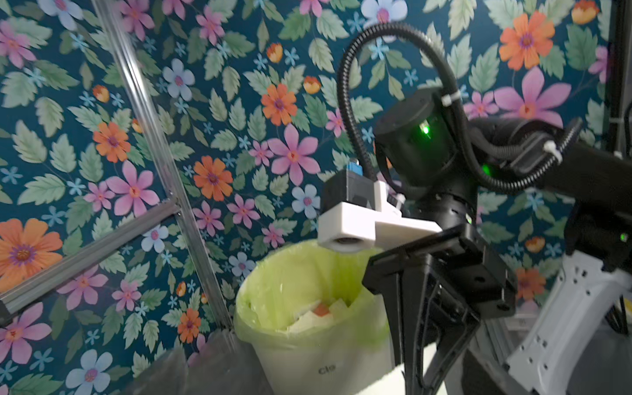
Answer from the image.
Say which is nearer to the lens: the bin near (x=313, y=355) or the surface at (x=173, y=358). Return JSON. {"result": "surface at (x=173, y=358)"}
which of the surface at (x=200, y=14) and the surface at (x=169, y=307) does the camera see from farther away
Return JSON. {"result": "surface at (x=169, y=307)"}
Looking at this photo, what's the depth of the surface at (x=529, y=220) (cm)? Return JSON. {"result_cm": 63.4}
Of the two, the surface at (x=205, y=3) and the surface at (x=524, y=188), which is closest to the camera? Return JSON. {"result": "surface at (x=524, y=188)"}
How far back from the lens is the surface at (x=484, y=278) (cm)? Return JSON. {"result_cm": 20.3}
